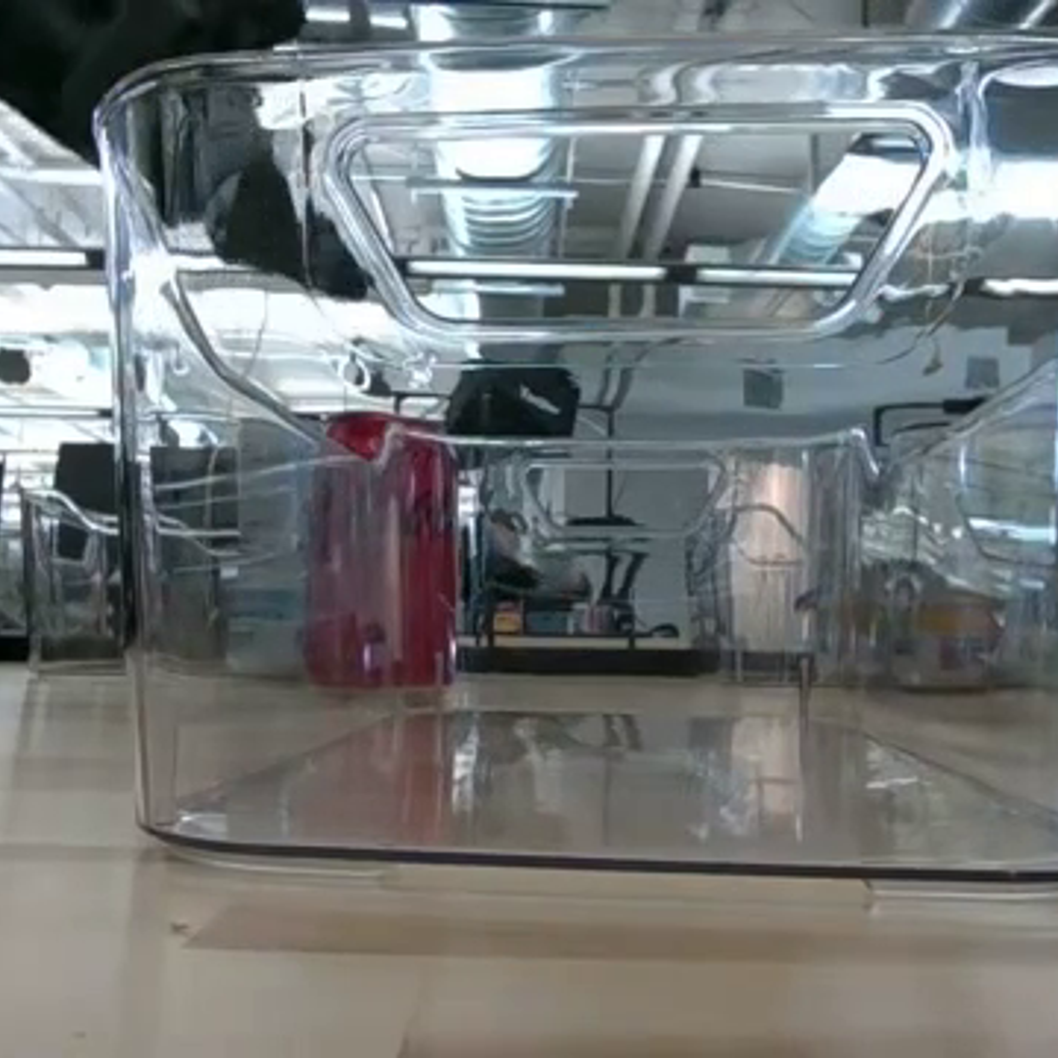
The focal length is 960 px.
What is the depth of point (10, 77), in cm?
35.7
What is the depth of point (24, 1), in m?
0.352
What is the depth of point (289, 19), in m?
0.401
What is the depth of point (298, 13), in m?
0.399
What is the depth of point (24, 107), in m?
0.363
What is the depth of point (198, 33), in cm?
31.1
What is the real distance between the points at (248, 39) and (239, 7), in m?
0.027
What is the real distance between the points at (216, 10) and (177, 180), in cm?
7.6
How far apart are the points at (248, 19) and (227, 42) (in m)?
0.013
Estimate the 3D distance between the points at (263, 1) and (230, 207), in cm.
9.3
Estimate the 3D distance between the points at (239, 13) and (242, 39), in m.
0.020
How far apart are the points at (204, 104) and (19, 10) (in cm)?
9.1
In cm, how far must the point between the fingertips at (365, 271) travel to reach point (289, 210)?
4.8
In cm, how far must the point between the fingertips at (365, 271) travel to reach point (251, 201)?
5.8
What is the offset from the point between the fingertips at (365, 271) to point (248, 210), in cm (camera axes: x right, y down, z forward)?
-3.5, -1.1, -4.5
